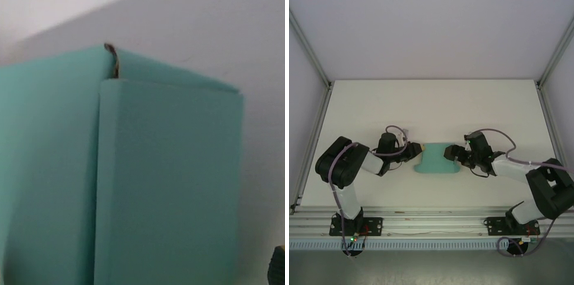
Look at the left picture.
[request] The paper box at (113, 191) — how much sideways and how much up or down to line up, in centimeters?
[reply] 0.5 cm left, 3.4 cm up
